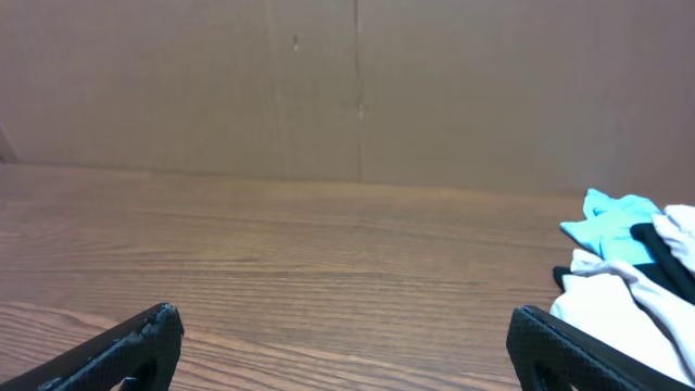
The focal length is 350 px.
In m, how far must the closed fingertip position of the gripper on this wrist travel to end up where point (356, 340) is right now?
0.247

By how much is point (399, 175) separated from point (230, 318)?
15.05 inches

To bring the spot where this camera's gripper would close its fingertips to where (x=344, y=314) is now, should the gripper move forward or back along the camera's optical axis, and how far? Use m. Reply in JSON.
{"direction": "forward", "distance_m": 0.256}

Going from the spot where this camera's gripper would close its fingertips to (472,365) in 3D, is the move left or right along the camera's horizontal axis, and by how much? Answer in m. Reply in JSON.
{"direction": "right", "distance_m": 0.108}

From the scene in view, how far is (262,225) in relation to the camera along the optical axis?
518 millimetres

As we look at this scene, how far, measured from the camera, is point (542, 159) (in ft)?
1.848

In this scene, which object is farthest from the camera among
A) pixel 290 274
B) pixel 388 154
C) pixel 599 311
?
pixel 388 154

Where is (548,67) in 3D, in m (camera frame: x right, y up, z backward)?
(0.296, 0.183, -0.506)

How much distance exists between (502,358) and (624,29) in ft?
1.535

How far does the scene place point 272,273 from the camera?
0.415 m

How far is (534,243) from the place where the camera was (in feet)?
1.480

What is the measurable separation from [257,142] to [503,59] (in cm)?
43.3

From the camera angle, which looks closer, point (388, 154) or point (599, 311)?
point (599, 311)

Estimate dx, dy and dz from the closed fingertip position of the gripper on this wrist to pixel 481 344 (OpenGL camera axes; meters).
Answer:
(0.122, -0.099, -0.217)

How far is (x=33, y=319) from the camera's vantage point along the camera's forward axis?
356 millimetres

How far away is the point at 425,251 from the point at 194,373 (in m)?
0.284

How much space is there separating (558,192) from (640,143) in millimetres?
128

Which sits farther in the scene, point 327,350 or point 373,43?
point 373,43

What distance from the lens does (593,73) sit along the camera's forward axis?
1.633 feet

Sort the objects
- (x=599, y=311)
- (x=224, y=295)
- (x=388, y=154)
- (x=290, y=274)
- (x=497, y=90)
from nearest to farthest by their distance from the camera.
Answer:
(x=599, y=311)
(x=224, y=295)
(x=290, y=274)
(x=497, y=90)
(x=388, y=154)

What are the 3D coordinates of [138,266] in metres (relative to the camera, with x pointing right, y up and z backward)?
(-0.254, -0.090, -0.432)

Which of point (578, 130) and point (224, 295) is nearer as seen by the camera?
point (224, 295)

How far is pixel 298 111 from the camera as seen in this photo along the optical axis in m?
0.614

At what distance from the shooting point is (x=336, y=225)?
20.15 inches

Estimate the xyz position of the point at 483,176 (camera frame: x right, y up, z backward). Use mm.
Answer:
(236, 30, -596)

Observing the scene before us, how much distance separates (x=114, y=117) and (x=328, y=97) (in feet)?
1.474

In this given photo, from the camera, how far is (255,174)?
0.690 m
